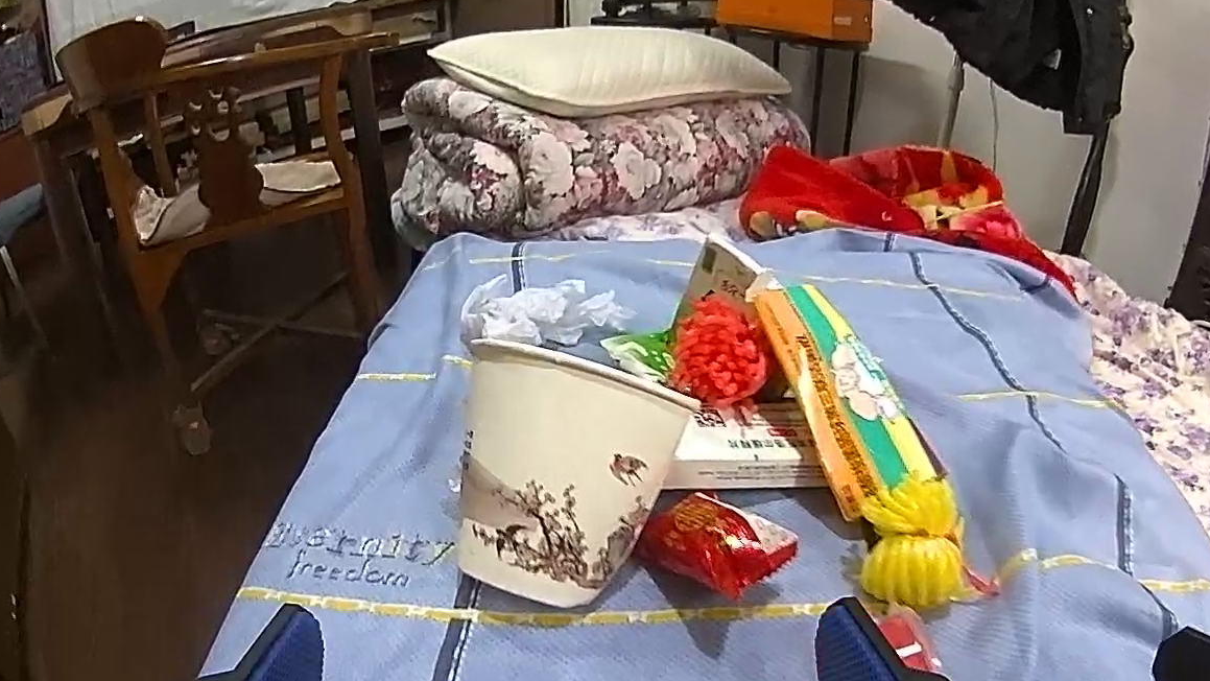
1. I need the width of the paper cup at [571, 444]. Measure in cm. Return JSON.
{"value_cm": 6.9}
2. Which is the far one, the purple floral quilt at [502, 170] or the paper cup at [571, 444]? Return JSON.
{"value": "purple floral quilt"}
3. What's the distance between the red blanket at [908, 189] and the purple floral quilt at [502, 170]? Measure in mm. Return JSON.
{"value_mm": 695}
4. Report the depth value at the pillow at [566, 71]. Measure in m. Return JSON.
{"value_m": 0.974}
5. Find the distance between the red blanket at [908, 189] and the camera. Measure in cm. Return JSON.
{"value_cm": 95.3}
